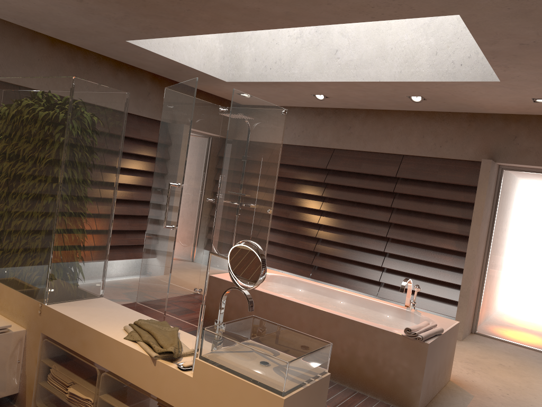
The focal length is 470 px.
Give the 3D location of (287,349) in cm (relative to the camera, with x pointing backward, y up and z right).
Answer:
(-202, -63, 7)

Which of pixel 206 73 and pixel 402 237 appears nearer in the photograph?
pixel 206 73

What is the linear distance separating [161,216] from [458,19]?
3.16m

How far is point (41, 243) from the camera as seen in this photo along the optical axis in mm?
2517

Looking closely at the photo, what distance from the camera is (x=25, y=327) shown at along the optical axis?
2.57 meters

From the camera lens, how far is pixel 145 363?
2020mm

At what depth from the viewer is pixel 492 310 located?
5.47 meters

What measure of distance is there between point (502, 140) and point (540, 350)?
92.7 inches

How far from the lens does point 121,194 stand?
5.71 m

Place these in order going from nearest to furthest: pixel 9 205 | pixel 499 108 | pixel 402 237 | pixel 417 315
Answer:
pixel 9 205 < pixel 417 315 < pixel 499 108 < pixel 402 237

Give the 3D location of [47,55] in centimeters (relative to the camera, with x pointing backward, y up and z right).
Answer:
(-478, 151, -228)

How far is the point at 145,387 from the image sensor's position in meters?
2.01

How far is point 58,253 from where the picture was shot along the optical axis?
2479 millimetres

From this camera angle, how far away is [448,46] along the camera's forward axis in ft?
13.4

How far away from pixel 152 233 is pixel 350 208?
9.00 feet

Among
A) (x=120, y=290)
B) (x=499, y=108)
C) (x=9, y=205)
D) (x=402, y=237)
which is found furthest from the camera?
(x=402, y=237)

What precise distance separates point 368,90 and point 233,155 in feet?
5.31

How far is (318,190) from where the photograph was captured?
646 centimetres

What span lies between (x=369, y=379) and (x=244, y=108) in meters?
2.56

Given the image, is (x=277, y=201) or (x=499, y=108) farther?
(x=277, y=201)

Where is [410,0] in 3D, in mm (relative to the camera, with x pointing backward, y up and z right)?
(-2538, 1098, 757)

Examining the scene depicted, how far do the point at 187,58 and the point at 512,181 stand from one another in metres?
3.91

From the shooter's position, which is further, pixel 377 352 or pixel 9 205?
pixel 377 352
